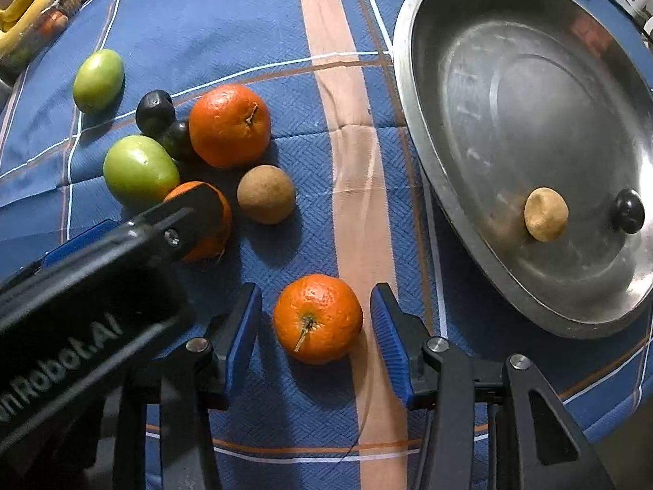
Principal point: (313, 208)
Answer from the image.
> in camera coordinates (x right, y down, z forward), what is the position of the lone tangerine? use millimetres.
(1, 37, 102)
